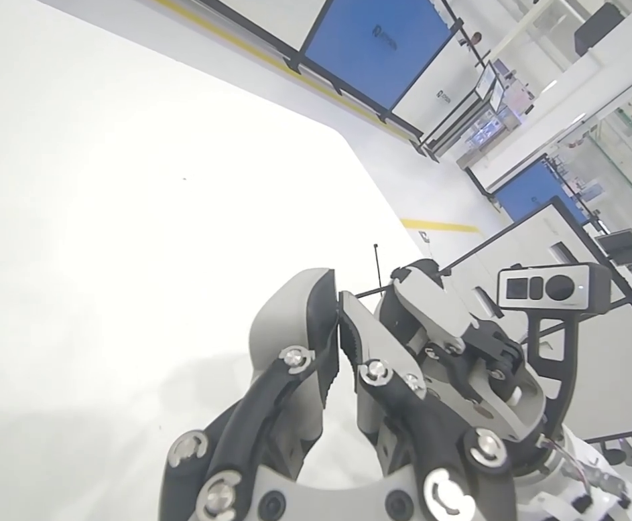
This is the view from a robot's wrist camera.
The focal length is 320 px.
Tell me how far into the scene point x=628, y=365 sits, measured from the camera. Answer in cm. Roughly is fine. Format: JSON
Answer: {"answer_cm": 74}
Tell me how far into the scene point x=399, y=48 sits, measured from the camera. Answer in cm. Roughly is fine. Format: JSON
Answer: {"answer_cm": 247}
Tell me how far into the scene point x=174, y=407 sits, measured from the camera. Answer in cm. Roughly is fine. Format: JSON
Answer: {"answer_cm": 20}
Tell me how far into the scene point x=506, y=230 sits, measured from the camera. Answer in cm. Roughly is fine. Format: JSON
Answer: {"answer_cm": 93}
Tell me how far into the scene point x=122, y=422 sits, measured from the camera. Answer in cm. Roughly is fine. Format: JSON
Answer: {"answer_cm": 18}
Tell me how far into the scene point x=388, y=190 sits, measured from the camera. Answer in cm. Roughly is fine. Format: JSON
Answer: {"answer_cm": 214}
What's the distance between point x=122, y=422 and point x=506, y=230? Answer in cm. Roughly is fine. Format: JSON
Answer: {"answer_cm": 106}
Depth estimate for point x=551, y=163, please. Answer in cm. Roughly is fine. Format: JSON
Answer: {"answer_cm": 374}
